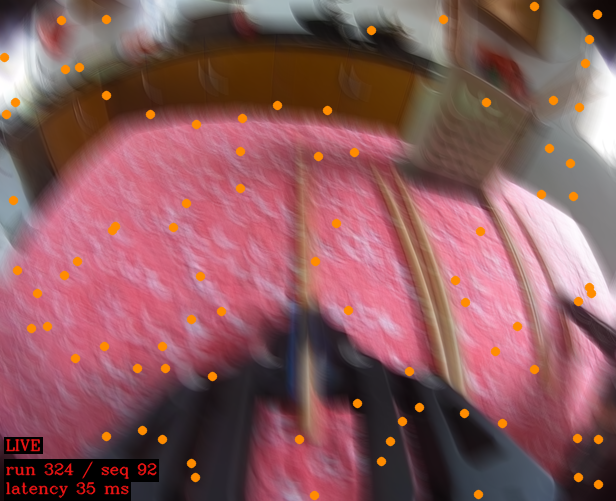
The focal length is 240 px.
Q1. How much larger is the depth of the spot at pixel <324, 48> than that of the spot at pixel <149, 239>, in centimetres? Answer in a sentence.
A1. The spot at pixel <324, 48> sits deeper in the scene than the spot at pixel <149, 239>, by 68.9cm.

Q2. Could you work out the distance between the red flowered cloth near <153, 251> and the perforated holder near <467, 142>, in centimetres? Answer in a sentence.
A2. The vector from the red flowered cloth near <153, 251> to the perforated holder near <467, 142> has a length of 29.2cm.

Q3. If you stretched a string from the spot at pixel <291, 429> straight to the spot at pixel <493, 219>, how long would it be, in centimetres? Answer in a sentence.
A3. Between the spot at pixel <291, 429> and the spot at pixel <493, 219>, the distance is 29.1cm.

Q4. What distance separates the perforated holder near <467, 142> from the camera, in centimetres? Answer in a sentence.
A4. The perforated holder near <467, 142> lies at roughly 18.0cm from the camera.

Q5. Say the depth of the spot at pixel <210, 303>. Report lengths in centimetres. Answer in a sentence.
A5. From the lens, the spot at pixel <210, 303> is about 12.3cm away.

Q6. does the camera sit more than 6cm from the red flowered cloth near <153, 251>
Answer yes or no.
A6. yes

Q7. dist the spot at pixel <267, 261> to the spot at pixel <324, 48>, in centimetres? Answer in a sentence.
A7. A straight line from the spot at pixel <267, 261> to the spot at pixel <324, 48> would be 121.3cm long.

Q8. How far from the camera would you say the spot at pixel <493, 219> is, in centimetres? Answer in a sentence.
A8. The spot at pixel <493, 219> lies at roughly 21.8cm from the camera.

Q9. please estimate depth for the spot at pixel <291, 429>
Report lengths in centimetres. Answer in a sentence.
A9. The spot at pixel <291, 429> sits 8.7cm from the camera.

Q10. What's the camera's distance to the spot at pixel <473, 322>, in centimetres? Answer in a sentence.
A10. The spot at pixel <473, 322> lies at roughly 13.2cm from the camera.

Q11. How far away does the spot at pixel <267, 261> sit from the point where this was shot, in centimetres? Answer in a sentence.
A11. The estimated depth of the spot at pixel <267, 261> from the camera is 14.5cm.

